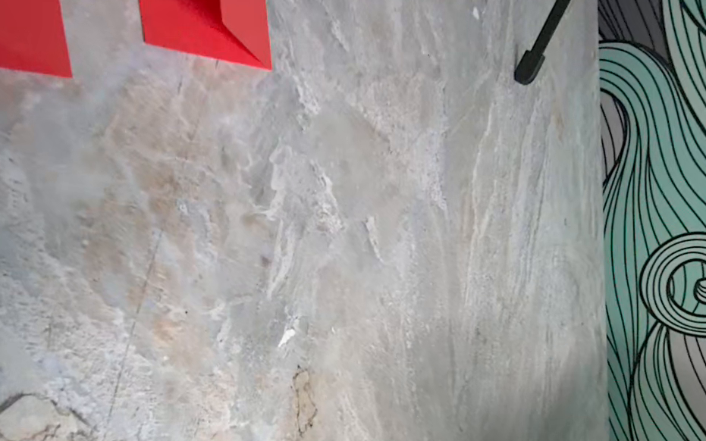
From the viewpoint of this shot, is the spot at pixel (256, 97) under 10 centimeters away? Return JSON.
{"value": false}
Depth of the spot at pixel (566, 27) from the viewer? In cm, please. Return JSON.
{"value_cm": 56.2}
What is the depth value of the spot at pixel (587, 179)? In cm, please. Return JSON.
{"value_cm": 60.0}
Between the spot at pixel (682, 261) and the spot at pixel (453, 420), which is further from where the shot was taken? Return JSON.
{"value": "spot at pixel (682, 261)"}
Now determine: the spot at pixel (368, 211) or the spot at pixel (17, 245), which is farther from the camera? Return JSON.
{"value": "spot at pixel (368, 211)"}
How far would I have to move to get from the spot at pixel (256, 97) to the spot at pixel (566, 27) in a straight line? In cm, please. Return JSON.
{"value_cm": 43.2}
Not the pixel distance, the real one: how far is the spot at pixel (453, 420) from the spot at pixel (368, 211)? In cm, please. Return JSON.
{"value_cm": 15.3}
